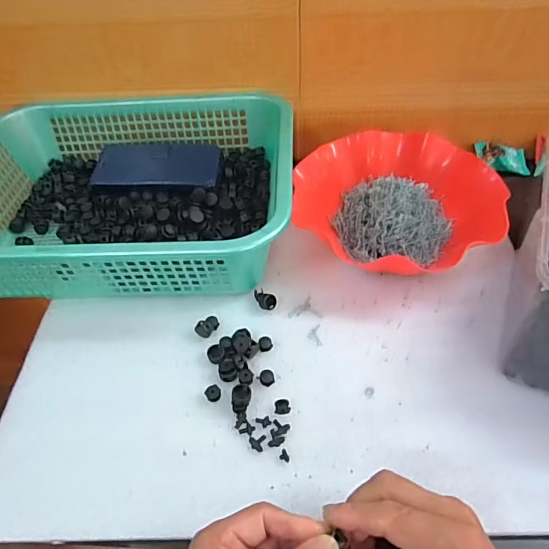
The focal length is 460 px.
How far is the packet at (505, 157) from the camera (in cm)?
62.0
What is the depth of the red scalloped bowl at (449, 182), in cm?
53.0
